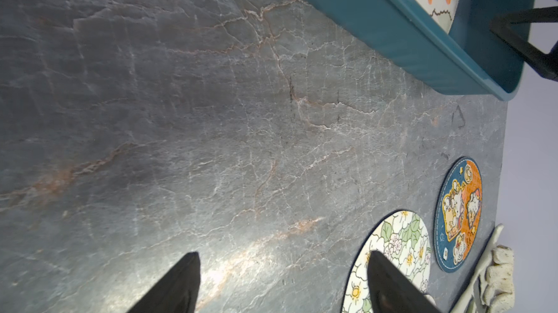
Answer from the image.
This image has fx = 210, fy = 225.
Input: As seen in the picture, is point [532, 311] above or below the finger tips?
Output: below
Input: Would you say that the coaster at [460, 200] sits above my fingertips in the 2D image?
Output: yes
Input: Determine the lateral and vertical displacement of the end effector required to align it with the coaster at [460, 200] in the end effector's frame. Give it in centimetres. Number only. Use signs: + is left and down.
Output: [-29.4, 14.1]
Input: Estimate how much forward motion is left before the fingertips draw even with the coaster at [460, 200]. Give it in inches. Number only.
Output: 8.0
